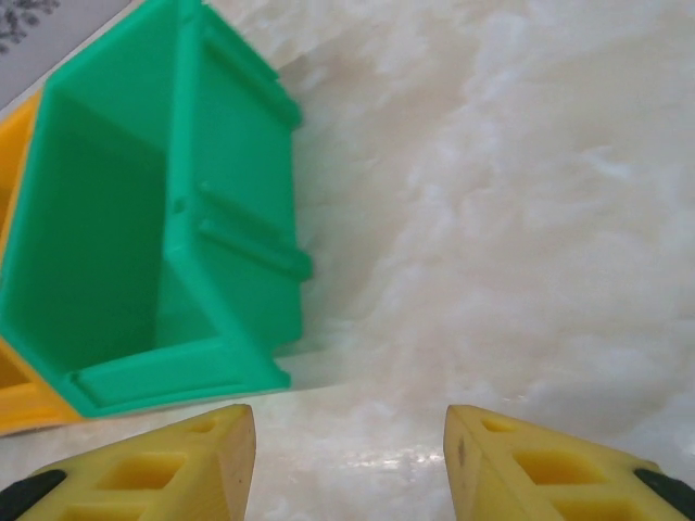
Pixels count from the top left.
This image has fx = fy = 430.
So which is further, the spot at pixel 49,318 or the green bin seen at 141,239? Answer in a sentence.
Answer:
For the spot at pixel 49,318 versus the green bin seen at 141,239, the deeper object is the green bin seen at 141,239.
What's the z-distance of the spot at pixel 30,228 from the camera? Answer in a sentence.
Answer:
The spot at pixel 30,228 appears at a camera distance of 199 millimetres.
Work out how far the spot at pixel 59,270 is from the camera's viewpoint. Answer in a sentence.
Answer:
The camera depth at the spot at pixel 59,270 is 205 millimetres.
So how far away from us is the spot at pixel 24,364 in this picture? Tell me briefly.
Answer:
The depth of the spot at pixel 24,364 is 193 millimetres.
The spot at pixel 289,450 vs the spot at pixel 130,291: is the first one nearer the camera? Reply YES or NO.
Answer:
YES
